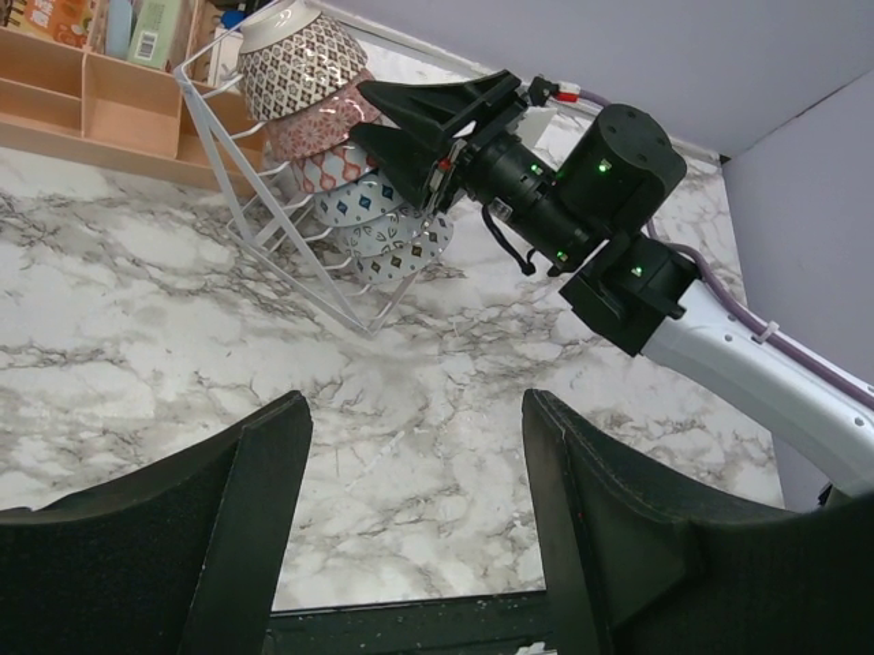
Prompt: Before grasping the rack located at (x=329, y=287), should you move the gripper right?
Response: No.

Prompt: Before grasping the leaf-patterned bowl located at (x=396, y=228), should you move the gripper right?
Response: No.

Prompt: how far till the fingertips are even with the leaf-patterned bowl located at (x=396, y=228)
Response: About 31.1 centimetres.

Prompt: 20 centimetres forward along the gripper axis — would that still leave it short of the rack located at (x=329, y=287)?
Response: Yes.

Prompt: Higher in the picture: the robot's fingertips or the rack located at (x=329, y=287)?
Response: The rack located at (x=329, y=287).

